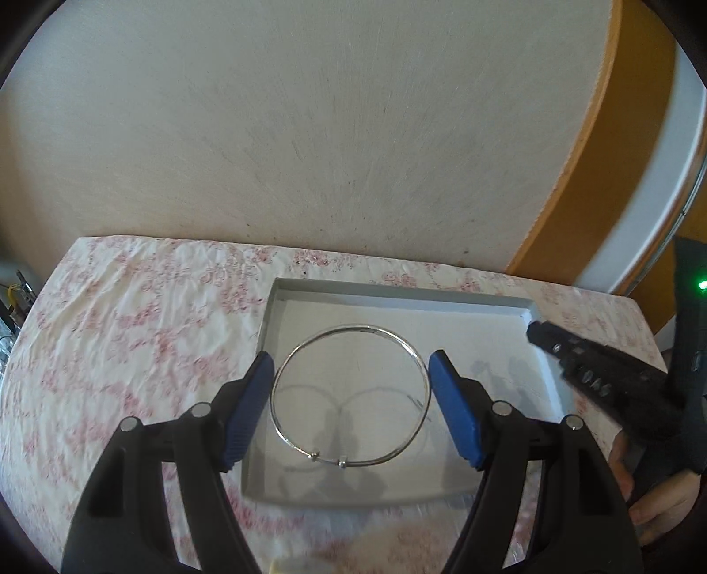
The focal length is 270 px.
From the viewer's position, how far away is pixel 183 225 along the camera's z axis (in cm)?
30.5

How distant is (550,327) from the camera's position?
6.50 inches

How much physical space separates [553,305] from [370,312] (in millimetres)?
284

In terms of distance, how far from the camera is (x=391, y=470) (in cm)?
17.1

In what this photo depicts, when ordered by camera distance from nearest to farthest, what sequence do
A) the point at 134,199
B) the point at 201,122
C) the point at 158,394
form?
the point at 158,394 → the point at 201,122 → the point at 134,199

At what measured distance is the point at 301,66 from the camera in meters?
0.180

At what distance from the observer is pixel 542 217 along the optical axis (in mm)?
290

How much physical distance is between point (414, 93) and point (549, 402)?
1.119ft

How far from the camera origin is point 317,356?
228 millimetres

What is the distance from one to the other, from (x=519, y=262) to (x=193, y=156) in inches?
17.58

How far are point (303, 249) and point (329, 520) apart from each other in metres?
0.279

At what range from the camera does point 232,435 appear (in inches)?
2.46

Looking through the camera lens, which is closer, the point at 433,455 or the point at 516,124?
the point at 433,455

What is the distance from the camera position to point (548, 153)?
22.7 centimetres

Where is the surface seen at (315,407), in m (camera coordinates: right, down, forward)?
(-0.029, 0.094, 0.198)

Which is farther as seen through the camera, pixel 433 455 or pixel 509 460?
pixel 433 455

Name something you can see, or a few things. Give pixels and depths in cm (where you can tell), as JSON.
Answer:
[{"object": "rough off-white wall", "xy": [309, 132], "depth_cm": 23.2}, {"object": "tray", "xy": [397, 295], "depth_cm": 26.3}, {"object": "bangle", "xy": [349, 394]}]

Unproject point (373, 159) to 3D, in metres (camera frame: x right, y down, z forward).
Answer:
(0.022, -0.132, 0.255)
